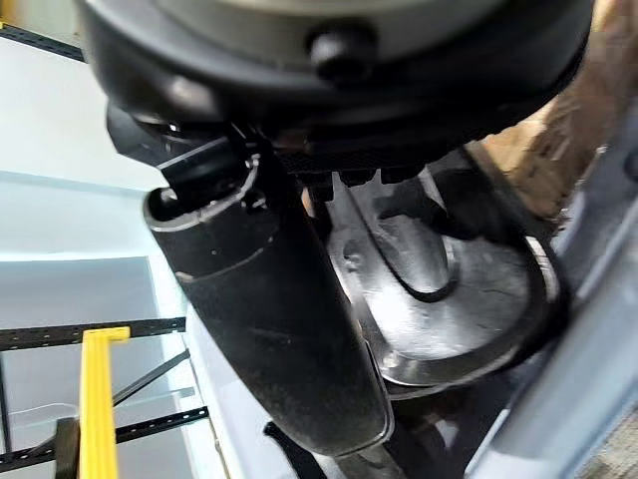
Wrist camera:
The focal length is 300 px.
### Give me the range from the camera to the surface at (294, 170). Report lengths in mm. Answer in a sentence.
I'd say 71 millimetres.

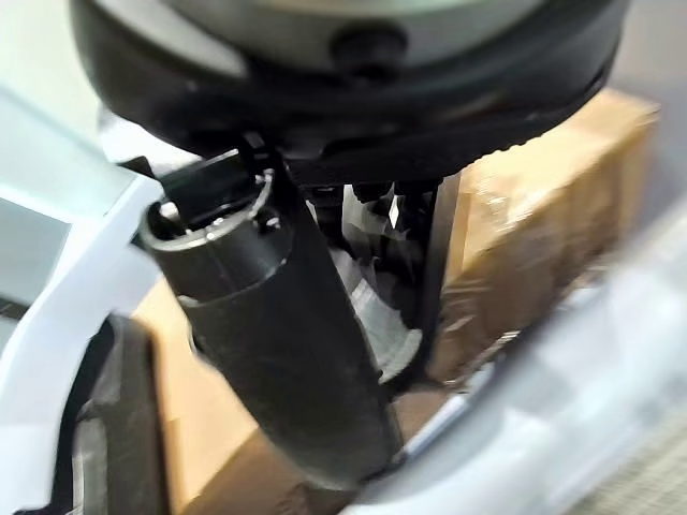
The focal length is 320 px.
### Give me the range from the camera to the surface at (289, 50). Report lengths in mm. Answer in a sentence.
I'd say 43 millimetres.

